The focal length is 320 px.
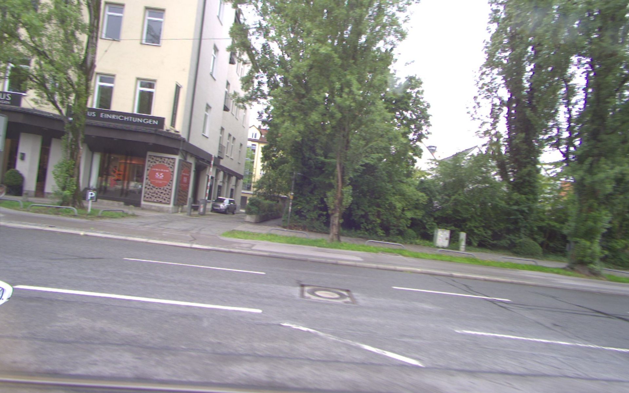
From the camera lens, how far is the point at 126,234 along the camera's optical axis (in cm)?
1055

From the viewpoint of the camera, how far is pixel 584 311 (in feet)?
24.2

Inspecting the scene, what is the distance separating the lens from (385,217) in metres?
20.0

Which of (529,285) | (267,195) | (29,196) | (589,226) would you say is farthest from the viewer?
(267,195)

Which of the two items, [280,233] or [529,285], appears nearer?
[529,285]

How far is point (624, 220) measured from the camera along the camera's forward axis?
68.1 feet

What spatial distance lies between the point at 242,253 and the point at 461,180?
16765 millimetres

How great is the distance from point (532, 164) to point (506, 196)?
2413 mm

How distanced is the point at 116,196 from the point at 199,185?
6.27 metres

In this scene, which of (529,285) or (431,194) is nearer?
(529,285)

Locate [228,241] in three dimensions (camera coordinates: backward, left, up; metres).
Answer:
(-11.78, 3.19, -1.26)

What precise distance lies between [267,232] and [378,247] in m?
5.54

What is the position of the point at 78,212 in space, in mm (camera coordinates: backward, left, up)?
(-13855, 10188, -293)

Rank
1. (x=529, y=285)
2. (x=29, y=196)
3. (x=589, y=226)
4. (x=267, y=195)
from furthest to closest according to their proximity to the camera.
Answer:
(x=267, y=195) → (x=29, y=196) → (x=589, y=226) → (x=529, y=285)

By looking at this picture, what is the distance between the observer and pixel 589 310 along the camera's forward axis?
757 centimetres

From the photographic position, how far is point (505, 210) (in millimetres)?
20145

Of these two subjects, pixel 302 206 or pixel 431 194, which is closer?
pixel 302 206

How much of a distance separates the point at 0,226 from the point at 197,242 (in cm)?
563

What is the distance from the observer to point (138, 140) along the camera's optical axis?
18821 mm

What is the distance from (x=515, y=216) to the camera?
1999 centimetres

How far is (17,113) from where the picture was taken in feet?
57.6

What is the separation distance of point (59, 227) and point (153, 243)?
10.5 feet

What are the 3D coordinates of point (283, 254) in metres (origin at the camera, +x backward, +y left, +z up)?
(-10.60, 1.07, -1.57)
